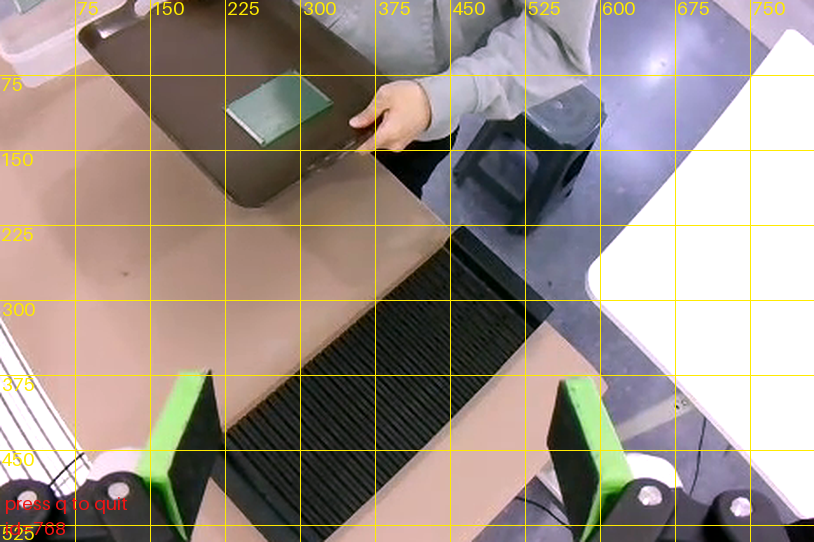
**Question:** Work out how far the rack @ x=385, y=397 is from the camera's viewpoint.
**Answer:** It's roughly 772 mm from the lens.

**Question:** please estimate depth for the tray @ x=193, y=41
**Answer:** Close to 832 mm.

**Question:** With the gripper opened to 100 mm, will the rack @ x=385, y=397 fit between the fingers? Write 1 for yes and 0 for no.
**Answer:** 0

